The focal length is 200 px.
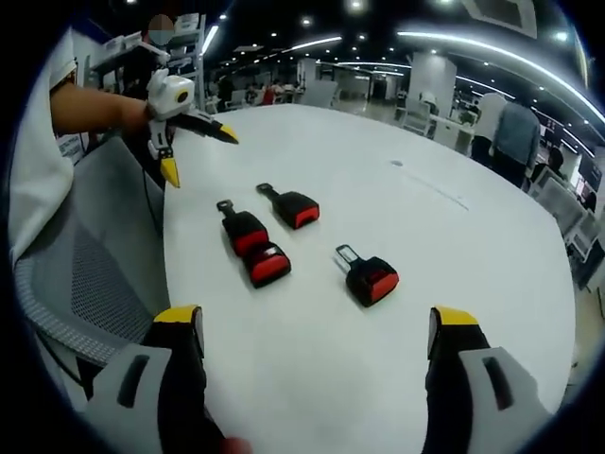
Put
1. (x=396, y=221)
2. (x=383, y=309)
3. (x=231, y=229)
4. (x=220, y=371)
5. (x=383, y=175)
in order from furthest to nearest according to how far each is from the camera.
(x=383, y=175) > (x=396, y=221) > (x=231, y=229) > (x=383, y=309) > (x=220, y=371)

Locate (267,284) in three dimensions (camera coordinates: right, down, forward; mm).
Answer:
(-51, 70, 236)

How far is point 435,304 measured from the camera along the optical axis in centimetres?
21.4

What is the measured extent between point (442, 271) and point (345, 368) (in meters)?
0.210

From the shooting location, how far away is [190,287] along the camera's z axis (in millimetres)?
221

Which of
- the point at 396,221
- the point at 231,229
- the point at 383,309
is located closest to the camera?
the point at 383,309

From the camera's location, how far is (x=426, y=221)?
35.7 cm

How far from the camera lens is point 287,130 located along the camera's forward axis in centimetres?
77.9

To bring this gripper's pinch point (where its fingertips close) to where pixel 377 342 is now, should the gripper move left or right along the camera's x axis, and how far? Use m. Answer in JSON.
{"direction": "right", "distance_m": 0.070}

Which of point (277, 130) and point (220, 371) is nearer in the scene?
point (220, 371)

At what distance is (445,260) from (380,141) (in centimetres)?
62.7

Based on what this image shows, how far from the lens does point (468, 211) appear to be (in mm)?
413

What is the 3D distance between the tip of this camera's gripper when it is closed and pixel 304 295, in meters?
0.105

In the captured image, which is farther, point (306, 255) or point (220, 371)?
point (306, 255)

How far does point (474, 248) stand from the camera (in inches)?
11.89

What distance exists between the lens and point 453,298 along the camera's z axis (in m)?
0.218

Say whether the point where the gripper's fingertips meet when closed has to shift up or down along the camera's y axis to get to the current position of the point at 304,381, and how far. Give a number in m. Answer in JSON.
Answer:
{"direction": "down", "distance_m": 0.084}

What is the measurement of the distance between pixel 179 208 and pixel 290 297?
30.1 centimetres

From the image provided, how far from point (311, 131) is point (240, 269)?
2.263 ft

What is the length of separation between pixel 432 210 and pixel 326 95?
1.392 m

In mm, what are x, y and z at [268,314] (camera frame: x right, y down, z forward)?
(-44, 97, 205)

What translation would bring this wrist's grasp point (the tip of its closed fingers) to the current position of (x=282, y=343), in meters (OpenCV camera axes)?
(-0.031, 0.058, 0.054)

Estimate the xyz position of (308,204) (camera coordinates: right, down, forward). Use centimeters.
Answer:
(0.0, -3.5, 31.5)

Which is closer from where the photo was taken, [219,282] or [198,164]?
[219,282]

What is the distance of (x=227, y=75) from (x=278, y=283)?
20.457 ft

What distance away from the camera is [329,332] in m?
0.192

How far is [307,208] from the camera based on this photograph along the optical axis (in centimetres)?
30.9
